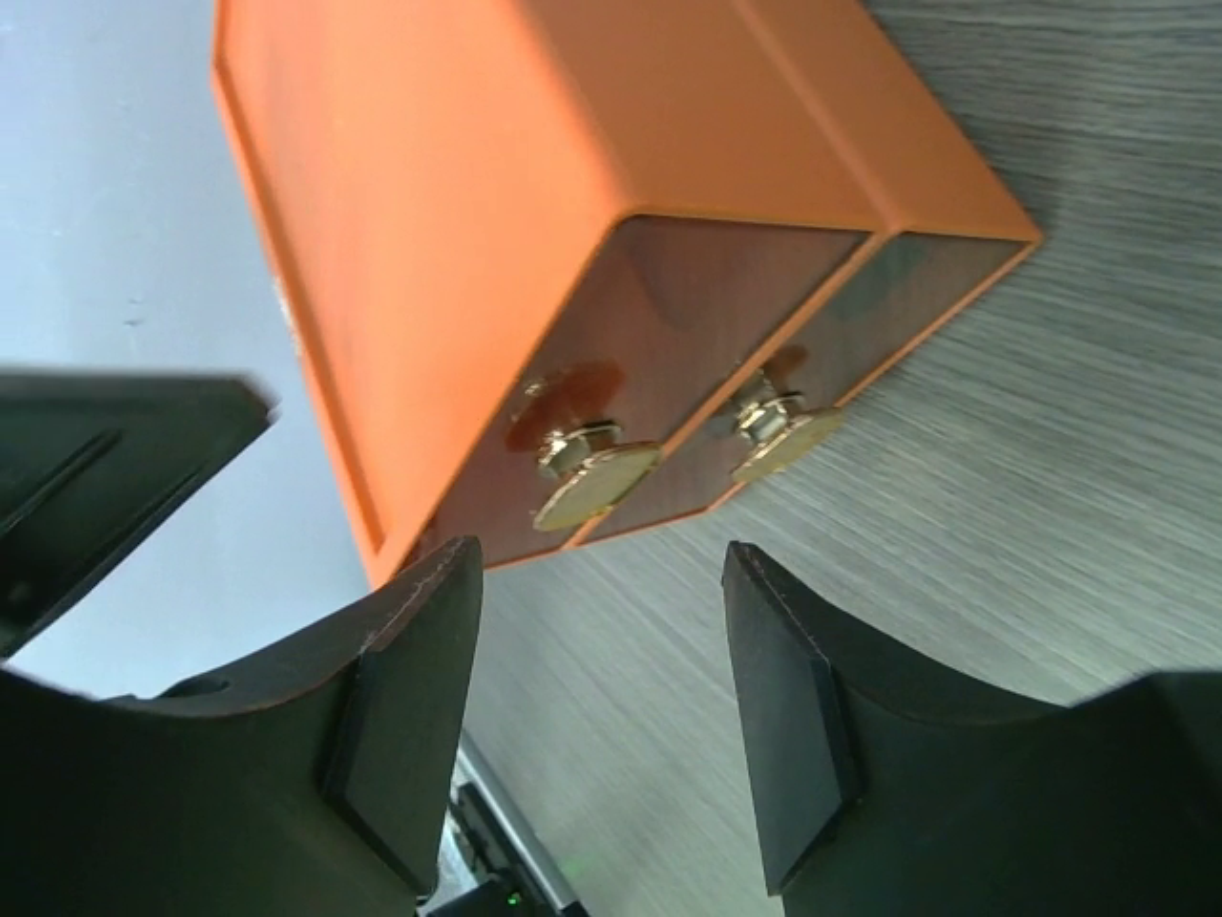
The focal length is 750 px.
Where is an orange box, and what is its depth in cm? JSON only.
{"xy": [562, 224], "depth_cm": 12.5}
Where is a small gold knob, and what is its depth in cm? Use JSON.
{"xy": [783, 430], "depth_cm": 22.4}
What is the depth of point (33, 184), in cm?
41.5
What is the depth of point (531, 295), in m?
0.136
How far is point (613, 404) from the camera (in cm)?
17.8
